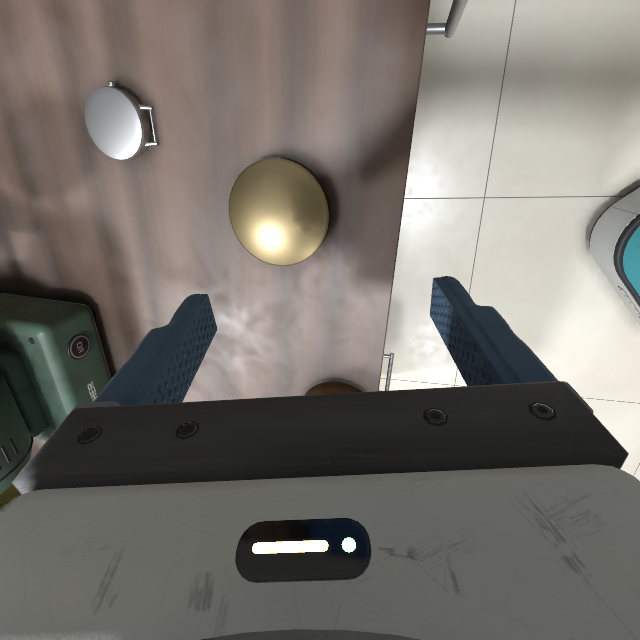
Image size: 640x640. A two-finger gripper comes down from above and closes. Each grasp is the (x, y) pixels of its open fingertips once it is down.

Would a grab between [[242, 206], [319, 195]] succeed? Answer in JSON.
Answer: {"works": false, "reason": "too_narrow"}

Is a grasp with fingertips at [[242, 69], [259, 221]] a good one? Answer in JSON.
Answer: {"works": false, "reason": "finger_hits_object"}

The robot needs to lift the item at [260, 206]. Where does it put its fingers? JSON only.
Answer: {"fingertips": [[248, 146], [311, 272]]}

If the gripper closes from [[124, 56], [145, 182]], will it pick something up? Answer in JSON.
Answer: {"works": true}

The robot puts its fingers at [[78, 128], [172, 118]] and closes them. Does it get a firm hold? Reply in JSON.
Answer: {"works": true}

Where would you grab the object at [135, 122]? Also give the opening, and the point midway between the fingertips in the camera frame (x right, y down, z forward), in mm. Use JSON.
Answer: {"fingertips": [[114, 61], [131, 177]], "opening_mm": 67, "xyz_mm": [-130, -131, 232]}

